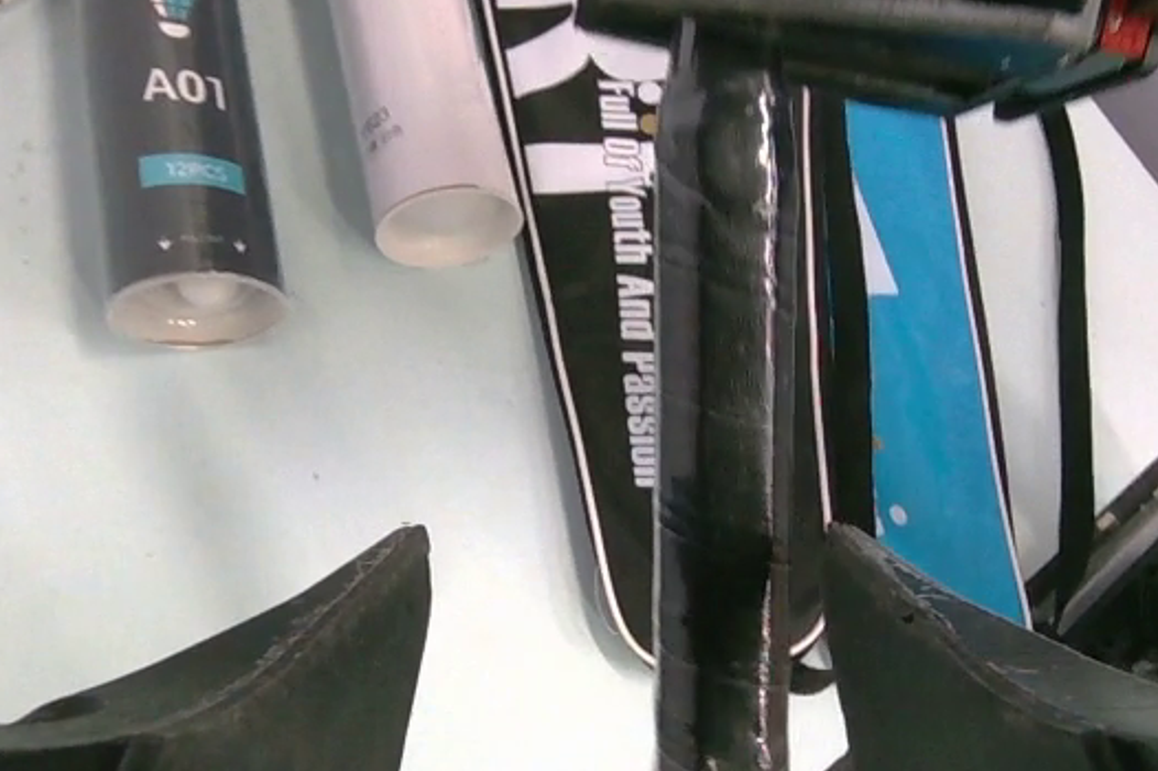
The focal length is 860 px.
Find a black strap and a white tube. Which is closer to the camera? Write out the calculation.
Black strap: pixel (1073, 313), depth ≈ 53.0 cm
White tube: pixel (441, 188), depth ≈ 35.8 cm
Depths: 35.8 < 53.0
Closer: white tube
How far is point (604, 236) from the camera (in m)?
0.42
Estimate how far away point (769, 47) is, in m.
0.15
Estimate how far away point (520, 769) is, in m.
0.35
